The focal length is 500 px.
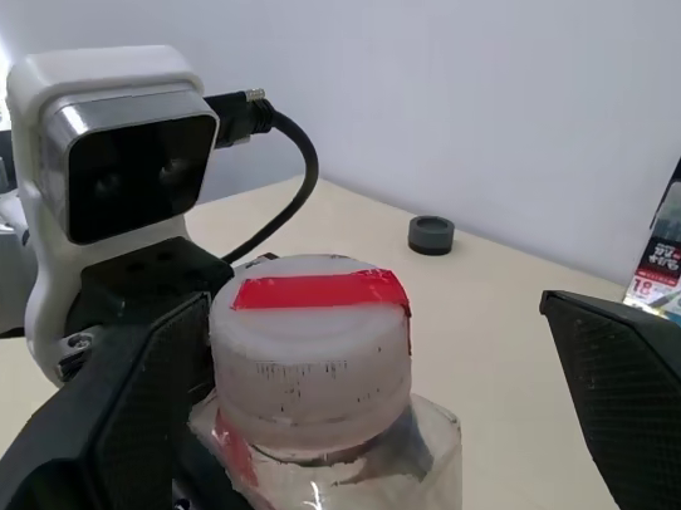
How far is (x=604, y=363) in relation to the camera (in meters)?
0.082

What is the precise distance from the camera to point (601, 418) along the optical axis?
83 mm

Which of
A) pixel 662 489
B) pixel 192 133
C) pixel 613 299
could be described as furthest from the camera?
pixel 613 299

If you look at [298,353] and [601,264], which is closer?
[298,353]

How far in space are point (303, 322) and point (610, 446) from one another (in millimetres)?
54

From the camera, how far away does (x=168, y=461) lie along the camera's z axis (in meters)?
0.076

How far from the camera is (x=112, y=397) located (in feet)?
0.208

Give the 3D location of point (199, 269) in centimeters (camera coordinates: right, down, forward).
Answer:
(-4.6, 0.5, 16.1)

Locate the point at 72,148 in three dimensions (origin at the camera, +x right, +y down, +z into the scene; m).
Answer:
(-0.060, -0.024, 0.109)

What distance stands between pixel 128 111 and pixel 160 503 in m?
0.090

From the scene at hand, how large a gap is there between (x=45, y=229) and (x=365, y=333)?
0.104 meters

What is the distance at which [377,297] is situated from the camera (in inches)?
3.62

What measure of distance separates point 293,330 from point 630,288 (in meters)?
0.560

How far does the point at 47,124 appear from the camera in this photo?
11.3 cm

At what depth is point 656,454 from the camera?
6.9cm

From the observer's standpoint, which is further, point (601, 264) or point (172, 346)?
point (601, 264)

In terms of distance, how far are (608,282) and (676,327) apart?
2.039ft

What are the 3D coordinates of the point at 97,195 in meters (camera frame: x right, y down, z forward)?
(-0.062, -0.015, 0.124)

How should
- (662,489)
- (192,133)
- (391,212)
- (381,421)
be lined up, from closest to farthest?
(662,489), (381,421), (192,133), (391,212)

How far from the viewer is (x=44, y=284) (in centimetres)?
14.8

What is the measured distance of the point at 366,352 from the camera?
87 millimetres

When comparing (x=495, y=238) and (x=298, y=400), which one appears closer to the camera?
(x=298, y=400)
